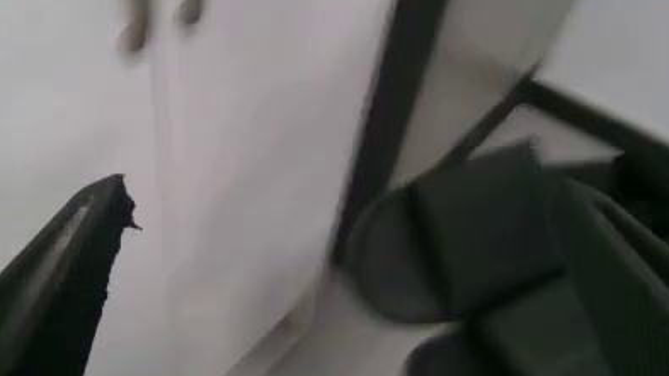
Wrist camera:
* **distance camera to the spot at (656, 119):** 1.47 m.
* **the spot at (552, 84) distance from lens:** 1.57 m.
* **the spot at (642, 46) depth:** 1.40 m.
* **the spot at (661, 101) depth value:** 1.43 m.
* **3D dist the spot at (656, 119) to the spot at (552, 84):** 0.27 m.
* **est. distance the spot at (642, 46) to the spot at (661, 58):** 0.05 m.
